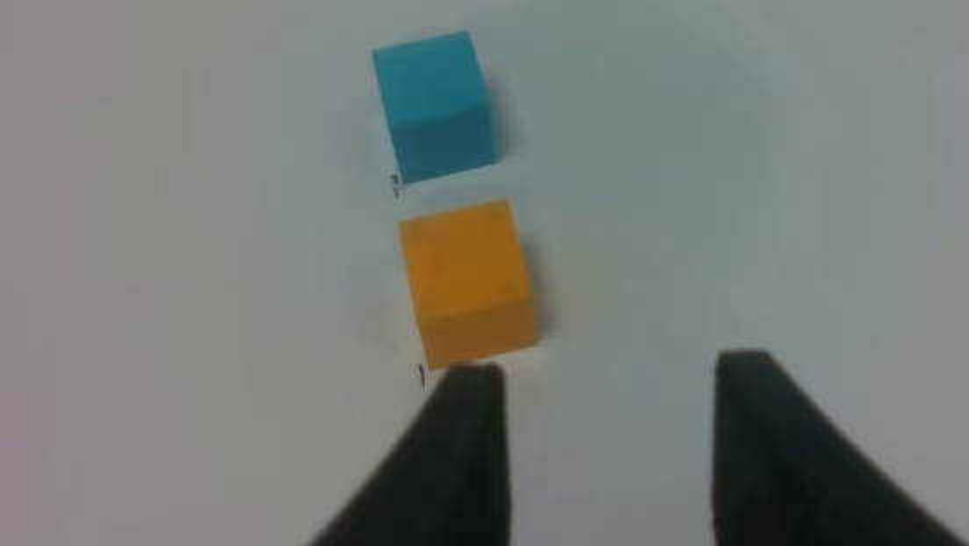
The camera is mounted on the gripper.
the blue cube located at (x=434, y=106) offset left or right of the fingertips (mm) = 45 left
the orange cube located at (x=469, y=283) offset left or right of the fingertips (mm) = 29 left
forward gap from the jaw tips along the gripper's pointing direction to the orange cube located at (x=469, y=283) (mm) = 223
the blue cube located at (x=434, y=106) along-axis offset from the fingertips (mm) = 292
